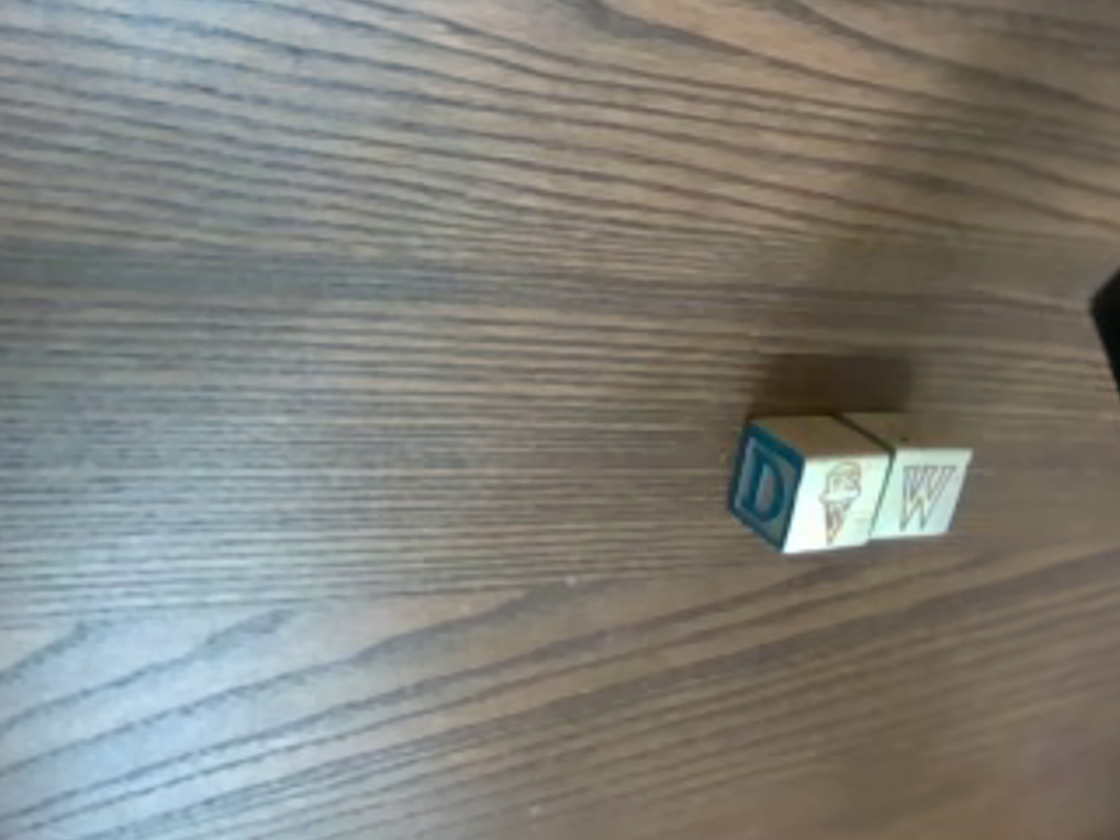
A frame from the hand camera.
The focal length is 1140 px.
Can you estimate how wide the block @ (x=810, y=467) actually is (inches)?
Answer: Approx. 1.6 inches
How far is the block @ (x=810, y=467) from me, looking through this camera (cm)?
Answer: Approx. 30.5 centimeters
